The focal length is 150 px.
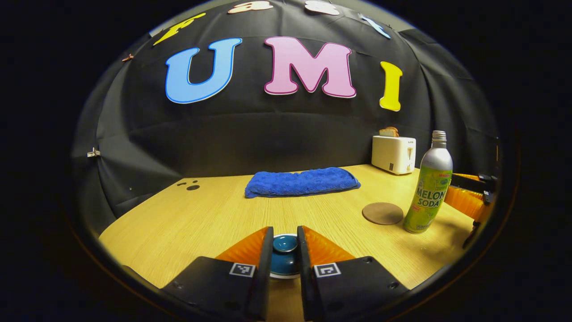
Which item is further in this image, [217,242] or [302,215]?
[302,215]

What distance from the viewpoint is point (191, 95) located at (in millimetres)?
412

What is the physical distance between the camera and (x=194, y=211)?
0.290 meters

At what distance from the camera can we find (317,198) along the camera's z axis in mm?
347

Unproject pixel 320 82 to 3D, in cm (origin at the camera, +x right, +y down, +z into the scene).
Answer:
(12.3, -36.2, 46.9)

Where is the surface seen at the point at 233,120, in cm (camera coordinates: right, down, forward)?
(-21.1, -18.7, 49.9)

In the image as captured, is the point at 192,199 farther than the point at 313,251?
Yes

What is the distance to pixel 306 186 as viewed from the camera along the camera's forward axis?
37.4cm

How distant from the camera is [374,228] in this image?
195mm

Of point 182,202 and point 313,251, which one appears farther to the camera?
point 182,202

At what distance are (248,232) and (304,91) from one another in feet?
1.758

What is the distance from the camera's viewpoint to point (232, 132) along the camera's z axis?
518 millimetres

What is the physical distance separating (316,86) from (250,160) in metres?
0.425

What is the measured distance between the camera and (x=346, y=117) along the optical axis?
542 mm

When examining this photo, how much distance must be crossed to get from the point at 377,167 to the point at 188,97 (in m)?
0.899

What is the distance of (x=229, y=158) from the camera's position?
0.564m

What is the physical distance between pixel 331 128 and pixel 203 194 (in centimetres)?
55.8
